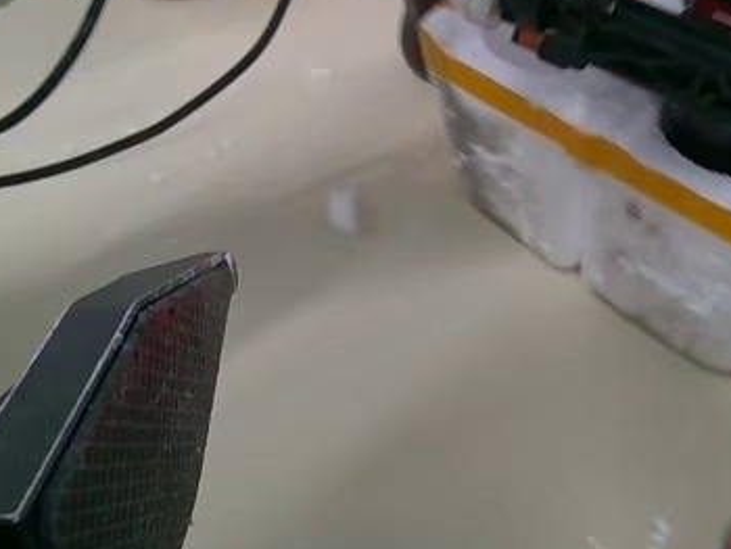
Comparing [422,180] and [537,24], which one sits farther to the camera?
[422,180]

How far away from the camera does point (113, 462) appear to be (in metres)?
0.068

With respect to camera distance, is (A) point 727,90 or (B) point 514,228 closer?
(A) point 727,90

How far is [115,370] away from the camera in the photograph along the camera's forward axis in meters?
0.070

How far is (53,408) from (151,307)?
0.048 feet

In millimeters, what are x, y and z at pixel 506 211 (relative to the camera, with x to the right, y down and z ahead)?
(63, -28, 365)

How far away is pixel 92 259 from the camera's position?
0.413 meters

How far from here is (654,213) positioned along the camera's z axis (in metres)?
0.284

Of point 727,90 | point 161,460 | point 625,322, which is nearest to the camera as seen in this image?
point 161,460

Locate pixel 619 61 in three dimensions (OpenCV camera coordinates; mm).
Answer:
(82, -68, 258)

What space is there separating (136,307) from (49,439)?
0.018 m

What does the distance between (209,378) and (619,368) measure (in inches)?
11.31

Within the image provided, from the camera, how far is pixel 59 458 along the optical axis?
2.46 inches

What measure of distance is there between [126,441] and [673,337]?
0.950 feet

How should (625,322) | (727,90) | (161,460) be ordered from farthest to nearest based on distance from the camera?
(625,322) → (727,90) → (161,460)

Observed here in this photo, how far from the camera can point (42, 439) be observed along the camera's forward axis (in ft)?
0.209

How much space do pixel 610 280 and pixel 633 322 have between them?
4.2cm

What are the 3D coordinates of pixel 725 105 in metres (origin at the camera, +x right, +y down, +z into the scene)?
(0.116, -0.054, 0.257)

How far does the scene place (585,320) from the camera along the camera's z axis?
1.194ft

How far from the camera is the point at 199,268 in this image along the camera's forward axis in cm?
9.4

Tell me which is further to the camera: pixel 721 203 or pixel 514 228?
pixel 514 228

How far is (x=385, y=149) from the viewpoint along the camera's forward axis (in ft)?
1.443
